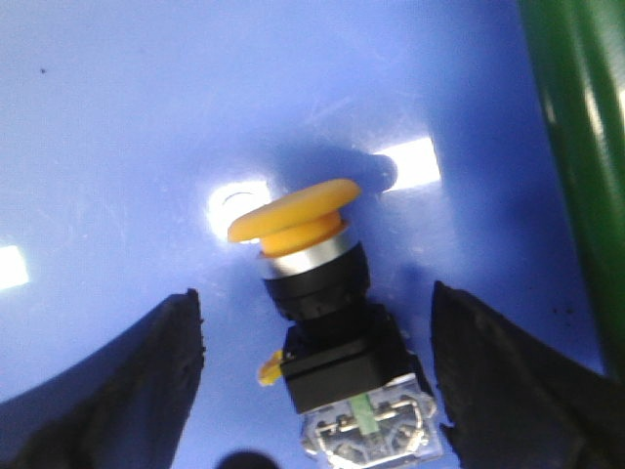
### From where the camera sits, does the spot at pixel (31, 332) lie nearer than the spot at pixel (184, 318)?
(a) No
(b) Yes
a

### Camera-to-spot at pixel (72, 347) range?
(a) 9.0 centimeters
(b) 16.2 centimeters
b

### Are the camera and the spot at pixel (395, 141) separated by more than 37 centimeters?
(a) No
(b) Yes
a

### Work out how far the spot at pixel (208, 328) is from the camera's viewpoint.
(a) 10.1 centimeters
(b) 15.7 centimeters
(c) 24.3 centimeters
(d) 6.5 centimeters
b

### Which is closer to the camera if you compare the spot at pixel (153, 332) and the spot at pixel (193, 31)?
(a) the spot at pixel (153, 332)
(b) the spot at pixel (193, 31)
a

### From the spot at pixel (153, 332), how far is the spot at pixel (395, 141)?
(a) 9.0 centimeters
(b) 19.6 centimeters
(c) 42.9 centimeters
a

